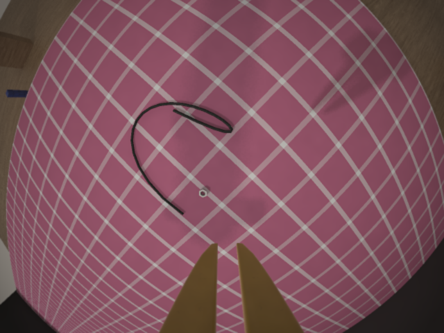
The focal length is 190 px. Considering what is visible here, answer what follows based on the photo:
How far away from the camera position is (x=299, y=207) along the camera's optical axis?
24.1 centimetres

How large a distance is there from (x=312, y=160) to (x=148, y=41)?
269 mm

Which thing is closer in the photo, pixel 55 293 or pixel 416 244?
pixel 416 244

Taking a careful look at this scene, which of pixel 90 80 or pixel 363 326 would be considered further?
pixel 363 326

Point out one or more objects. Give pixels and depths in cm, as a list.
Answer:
- nut (203,195): 24.3 cm

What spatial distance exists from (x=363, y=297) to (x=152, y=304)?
0.470 meters

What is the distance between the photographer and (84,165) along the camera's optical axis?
0.829ft

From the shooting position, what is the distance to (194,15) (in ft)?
0.641

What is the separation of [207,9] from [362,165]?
0.302 metres

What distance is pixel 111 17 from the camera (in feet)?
0.650

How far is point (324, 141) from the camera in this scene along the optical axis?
219 millimetres

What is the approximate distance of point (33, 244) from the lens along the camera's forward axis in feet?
1.074

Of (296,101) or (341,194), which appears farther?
(341,194)

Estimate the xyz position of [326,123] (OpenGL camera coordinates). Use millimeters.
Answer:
(134, 55, -214)

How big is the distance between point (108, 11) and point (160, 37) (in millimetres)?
126

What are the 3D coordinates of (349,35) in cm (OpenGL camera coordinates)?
(18.0, 18.6, -18.2)

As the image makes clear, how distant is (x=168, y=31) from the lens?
0.664 feet

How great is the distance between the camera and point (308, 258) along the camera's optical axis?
0.849ft
